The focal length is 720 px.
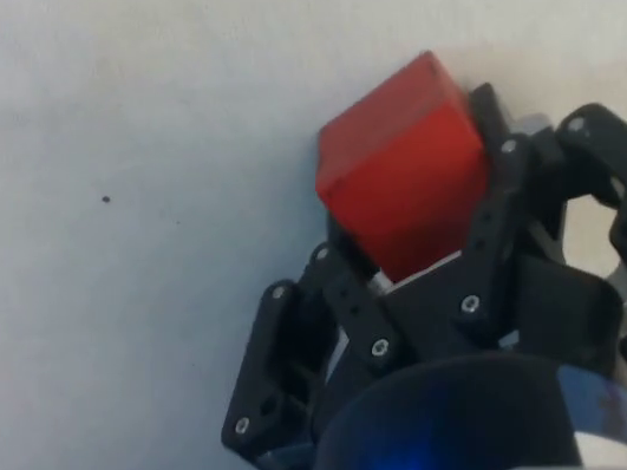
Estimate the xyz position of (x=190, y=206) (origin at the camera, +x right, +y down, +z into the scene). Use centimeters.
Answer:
(-4.8, -1.1, 28.2)

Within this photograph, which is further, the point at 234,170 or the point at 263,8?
the point at 234,170

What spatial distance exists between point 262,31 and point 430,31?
0.056 m

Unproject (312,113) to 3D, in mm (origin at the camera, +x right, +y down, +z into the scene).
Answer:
(0, -44, 260)

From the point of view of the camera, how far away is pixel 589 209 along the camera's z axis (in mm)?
279

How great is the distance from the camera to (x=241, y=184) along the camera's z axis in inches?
10.89

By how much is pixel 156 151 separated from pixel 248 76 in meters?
0.046

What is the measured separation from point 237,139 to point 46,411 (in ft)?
0.553

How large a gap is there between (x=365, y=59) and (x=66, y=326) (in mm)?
172

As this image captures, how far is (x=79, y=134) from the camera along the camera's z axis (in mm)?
267

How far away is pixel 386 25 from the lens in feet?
0.799

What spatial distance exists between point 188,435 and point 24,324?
92 millimetres

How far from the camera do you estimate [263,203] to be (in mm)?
281

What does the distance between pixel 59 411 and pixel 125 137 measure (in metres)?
0.147

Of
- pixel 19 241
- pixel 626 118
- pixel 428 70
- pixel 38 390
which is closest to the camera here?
pixel 428 70

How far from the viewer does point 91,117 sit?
0.264 meters

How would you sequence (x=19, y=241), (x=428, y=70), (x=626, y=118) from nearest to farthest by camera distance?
(x=428, y=70)
(x=626, y=118)
(x=19, y=241)

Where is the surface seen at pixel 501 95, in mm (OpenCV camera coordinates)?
(67, -50, 256)

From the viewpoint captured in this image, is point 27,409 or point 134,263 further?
point 27,409

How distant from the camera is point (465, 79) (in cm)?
25.2

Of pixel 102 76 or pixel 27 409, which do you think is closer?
pixel 102 76

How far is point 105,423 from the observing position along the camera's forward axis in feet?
1.124

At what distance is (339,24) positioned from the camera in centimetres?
24.4
